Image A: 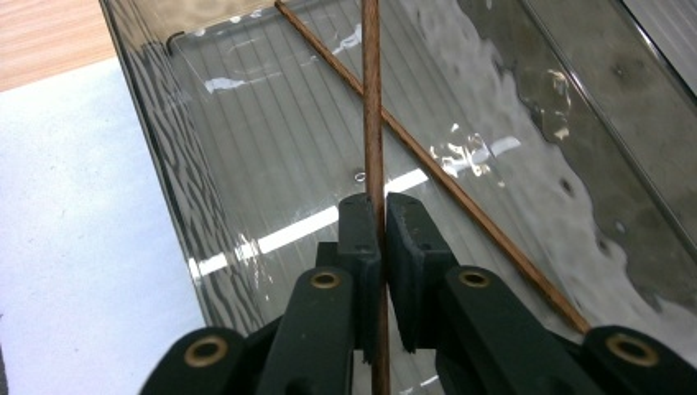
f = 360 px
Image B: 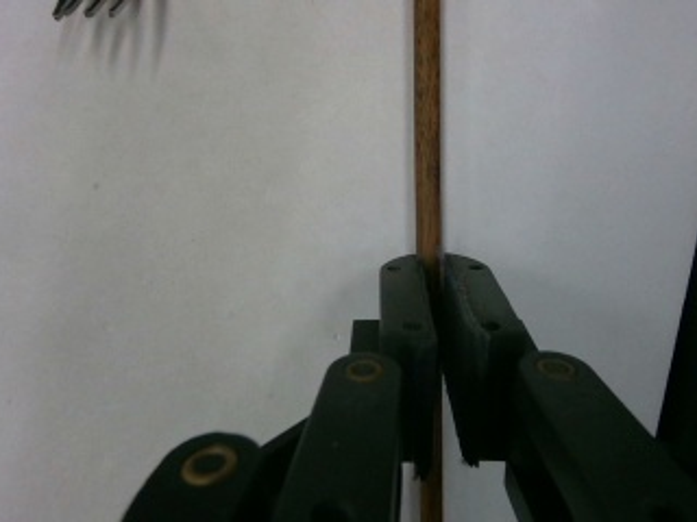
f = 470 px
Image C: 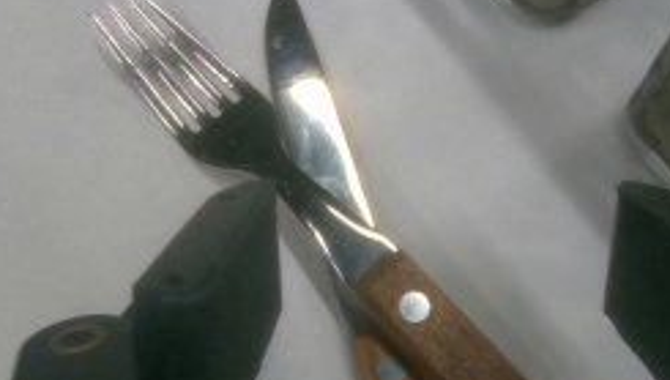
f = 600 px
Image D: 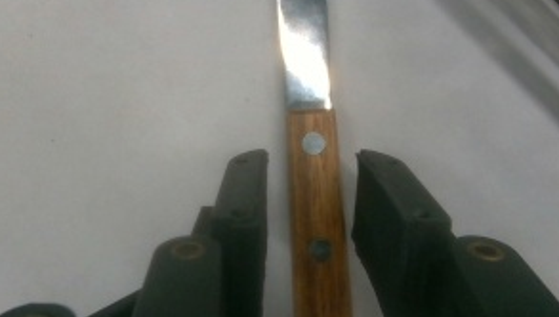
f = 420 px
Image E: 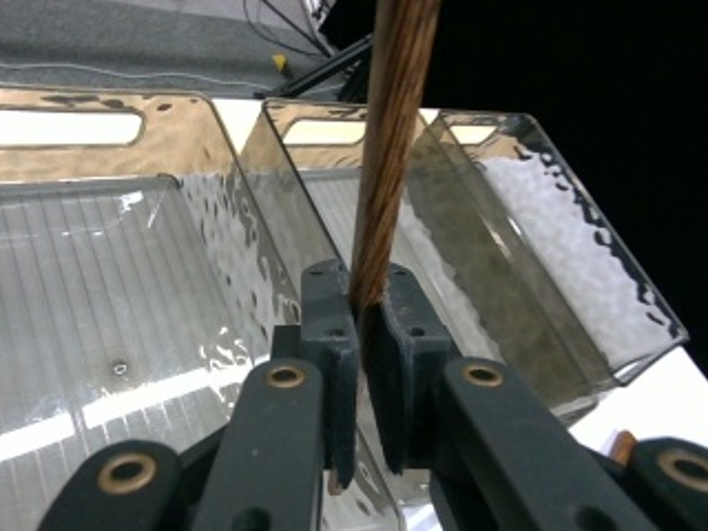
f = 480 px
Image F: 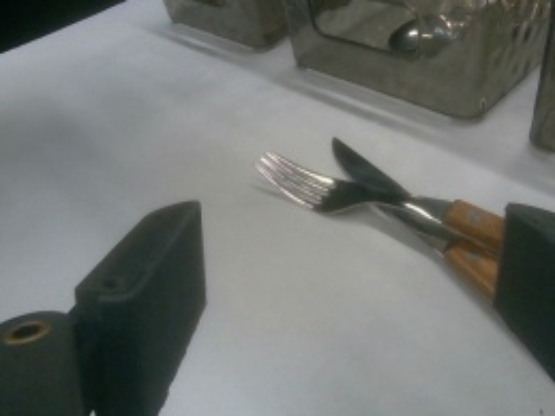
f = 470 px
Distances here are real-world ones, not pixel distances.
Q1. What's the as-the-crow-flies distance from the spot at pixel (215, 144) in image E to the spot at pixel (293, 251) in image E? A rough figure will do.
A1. 8 centimeters

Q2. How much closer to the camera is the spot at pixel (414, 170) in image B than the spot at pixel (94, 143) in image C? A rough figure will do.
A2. 5 centimeters

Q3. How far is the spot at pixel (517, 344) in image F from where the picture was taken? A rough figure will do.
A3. 16 centimeters

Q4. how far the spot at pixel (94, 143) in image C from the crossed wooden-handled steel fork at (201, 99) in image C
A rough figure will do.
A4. 3 centimeters

